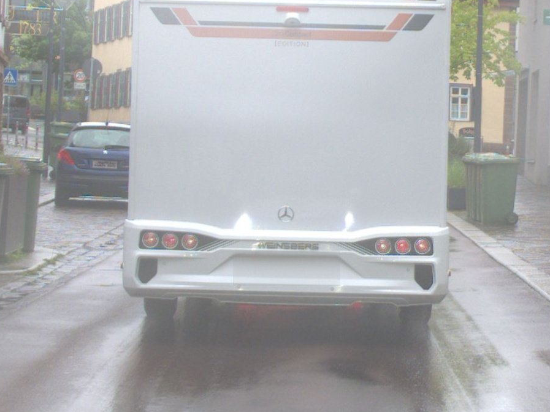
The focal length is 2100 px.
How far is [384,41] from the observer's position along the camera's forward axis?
46.3 feet

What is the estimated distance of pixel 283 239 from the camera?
14.2 m

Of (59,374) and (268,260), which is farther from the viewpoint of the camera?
(268,260)

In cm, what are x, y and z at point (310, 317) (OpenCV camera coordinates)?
(24, 74, 1408)

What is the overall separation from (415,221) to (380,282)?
48cm

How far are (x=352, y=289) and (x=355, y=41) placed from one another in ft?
5.45

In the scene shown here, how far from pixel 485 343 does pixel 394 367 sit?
0.70m

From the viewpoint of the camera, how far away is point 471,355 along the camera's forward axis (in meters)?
14.1

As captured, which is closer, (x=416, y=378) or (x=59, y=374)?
(x=59, y=374)

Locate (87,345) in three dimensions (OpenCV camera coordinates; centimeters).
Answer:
(-127, 94, 1432)

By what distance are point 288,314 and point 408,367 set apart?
890mm

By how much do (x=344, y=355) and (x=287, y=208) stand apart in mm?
1058

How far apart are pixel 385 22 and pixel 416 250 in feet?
5.17

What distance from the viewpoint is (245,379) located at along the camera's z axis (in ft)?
46.3

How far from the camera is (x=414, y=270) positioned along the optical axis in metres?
14.1

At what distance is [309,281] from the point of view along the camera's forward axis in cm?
1413

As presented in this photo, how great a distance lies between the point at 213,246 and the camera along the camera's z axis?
46.6ft

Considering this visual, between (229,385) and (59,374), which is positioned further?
(229,385)

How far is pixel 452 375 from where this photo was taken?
46.2ft

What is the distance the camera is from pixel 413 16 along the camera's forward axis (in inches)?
556

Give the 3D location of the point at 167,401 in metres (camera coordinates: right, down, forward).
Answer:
(-0.72, 1.31, 14.17)
